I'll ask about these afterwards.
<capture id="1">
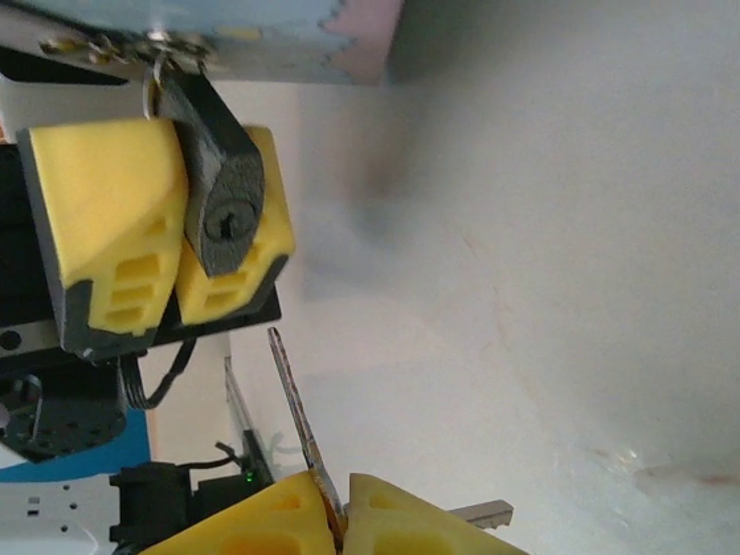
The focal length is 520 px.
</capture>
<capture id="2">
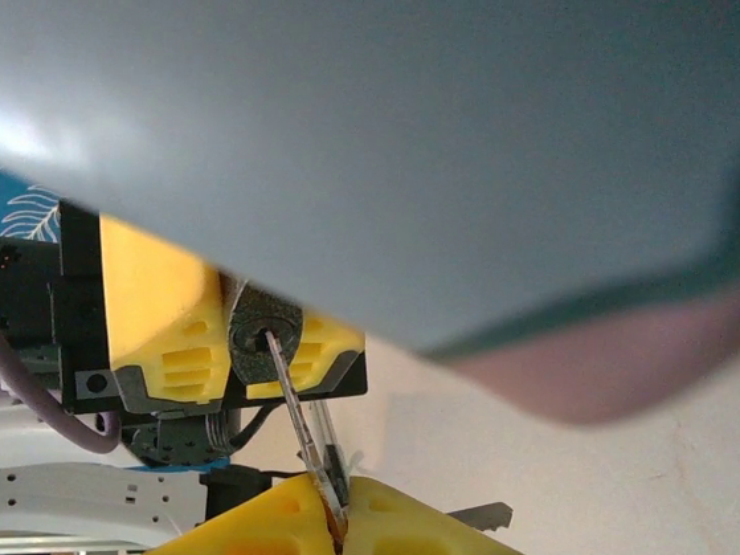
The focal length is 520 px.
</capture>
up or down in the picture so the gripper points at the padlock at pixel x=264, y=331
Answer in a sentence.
Camera frame says up.
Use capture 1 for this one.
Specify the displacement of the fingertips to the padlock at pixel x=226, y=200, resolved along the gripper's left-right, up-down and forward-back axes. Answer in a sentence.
The move is 0.9 inches to the left, 1.8 inches up and 1.3 inches forward.
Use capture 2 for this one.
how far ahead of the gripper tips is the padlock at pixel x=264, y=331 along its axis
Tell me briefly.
The padlock at pixel x=264, y=331: 0.7 inches.
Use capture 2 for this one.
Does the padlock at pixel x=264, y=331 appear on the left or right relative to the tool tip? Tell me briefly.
The padlock at pixel x=264, y=331? left.
